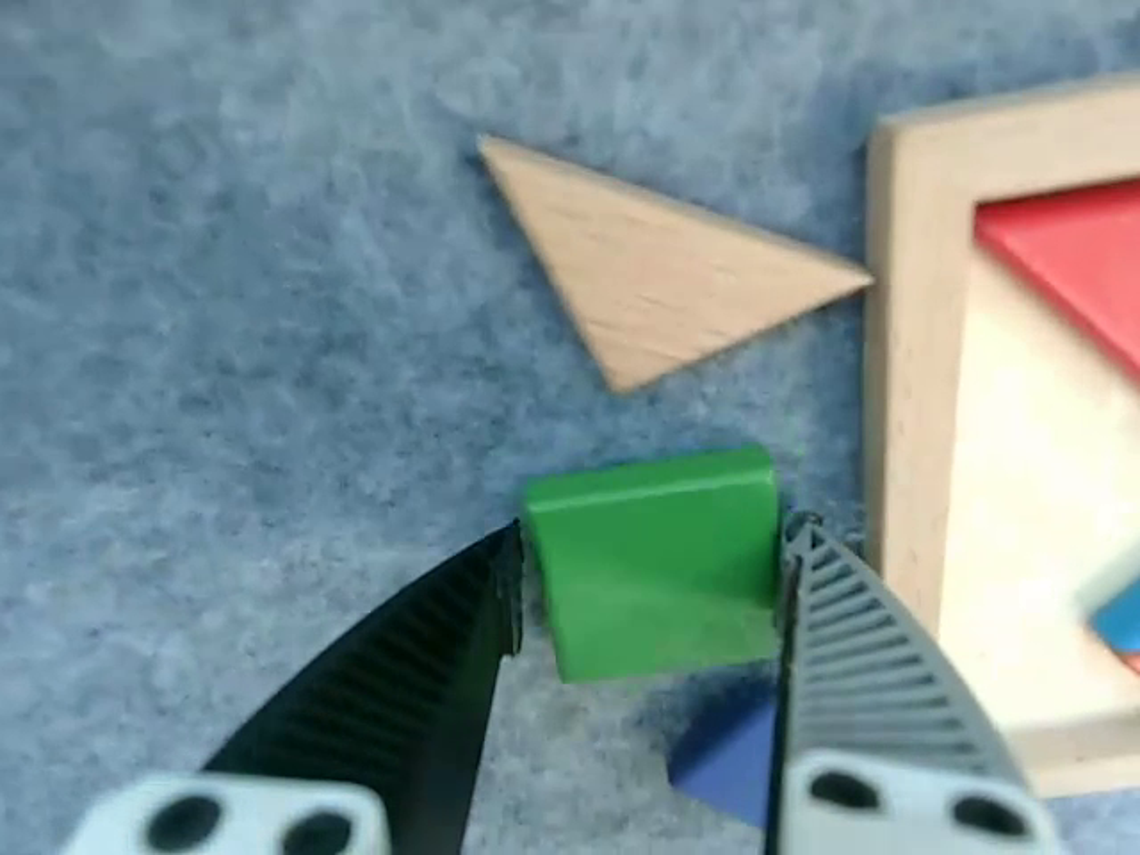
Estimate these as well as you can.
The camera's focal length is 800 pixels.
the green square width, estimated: 3.4 centimeters.
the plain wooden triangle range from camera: 9.5 centimeters.
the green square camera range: 11.6 centimeters.
